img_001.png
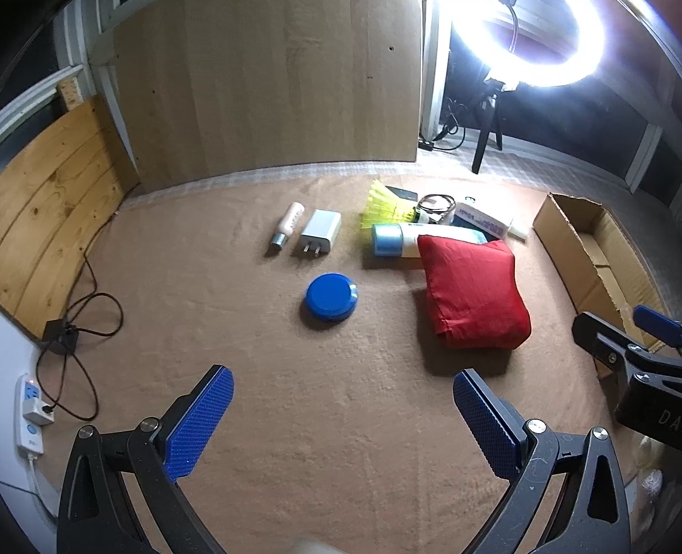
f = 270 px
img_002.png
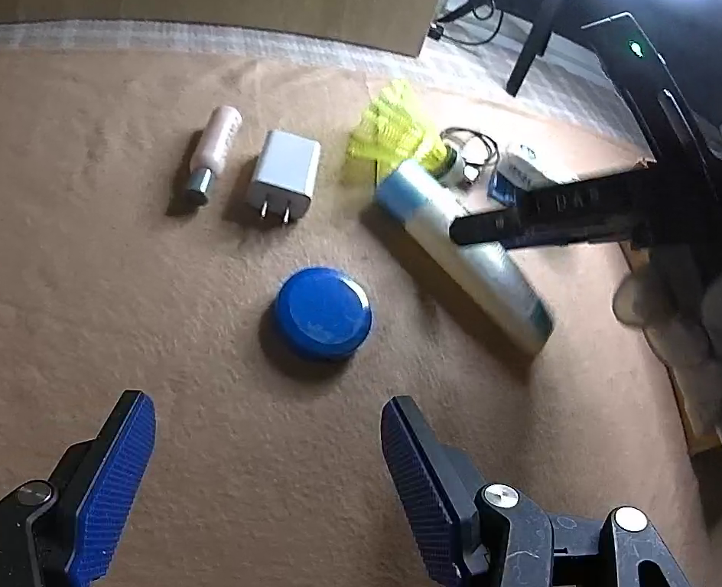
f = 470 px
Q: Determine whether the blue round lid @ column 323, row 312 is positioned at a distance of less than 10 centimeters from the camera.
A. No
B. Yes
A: A
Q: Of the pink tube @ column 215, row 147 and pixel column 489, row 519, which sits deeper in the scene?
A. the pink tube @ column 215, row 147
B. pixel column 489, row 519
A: A
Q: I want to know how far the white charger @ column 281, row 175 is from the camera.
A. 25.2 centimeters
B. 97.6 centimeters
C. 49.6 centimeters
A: A
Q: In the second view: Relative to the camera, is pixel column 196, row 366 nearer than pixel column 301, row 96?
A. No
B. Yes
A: B
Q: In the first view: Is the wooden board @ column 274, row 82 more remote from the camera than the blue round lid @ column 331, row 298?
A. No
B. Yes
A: B
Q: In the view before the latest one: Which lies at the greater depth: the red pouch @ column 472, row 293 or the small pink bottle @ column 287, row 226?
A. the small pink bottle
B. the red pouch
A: A
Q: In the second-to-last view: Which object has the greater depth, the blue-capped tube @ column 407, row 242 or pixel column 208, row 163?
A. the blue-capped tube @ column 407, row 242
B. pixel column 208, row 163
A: B
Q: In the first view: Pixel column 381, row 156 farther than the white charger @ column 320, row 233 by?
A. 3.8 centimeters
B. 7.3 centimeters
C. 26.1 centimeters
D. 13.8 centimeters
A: D
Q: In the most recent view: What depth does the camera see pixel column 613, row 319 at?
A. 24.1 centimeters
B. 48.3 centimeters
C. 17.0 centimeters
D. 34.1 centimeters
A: D
